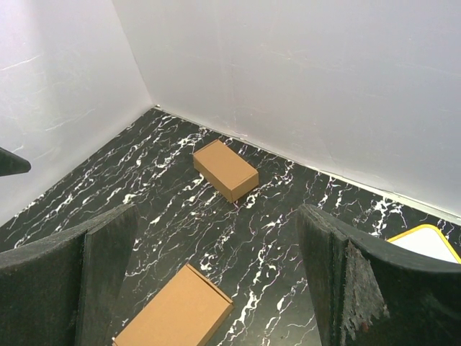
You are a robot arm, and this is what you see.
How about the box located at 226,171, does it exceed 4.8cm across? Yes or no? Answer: yes
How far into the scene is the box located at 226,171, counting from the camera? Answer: roughly 755mm
